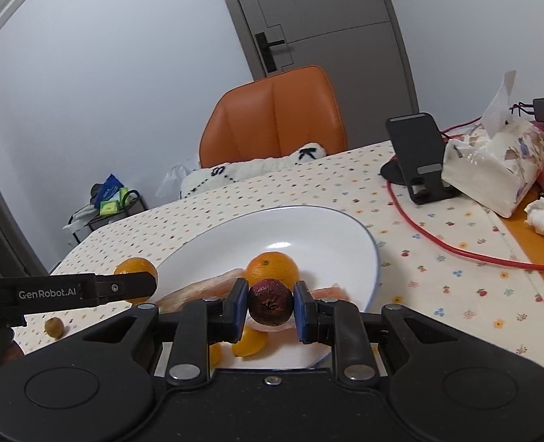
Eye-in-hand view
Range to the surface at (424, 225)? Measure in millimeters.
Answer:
254 millimeters
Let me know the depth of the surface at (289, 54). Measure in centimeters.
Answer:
145 centimeters
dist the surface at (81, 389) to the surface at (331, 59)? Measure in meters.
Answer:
1.71 meters
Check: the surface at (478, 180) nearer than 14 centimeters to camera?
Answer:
no
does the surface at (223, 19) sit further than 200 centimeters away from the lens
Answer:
no
